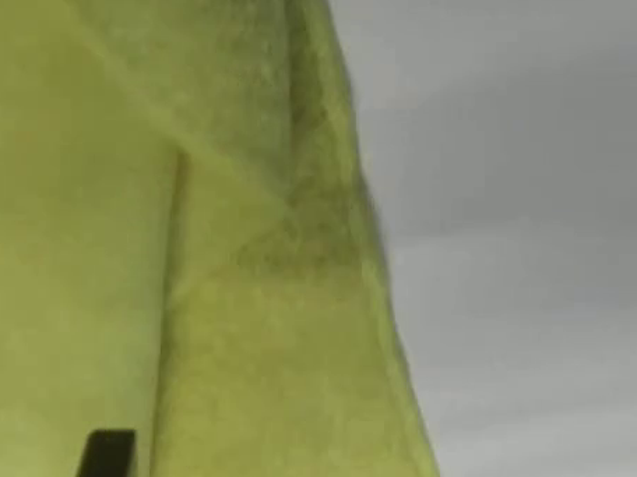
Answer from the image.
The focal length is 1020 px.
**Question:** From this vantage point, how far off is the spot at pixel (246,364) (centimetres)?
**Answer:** 28.4cm

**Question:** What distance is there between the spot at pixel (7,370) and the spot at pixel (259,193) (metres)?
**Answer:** 0.092m

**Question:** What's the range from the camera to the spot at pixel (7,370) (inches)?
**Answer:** 11.1in

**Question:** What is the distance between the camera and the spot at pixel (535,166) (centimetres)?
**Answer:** 26.2cm

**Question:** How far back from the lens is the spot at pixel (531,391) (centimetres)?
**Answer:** 29.8cm

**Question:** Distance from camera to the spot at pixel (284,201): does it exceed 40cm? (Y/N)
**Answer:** N

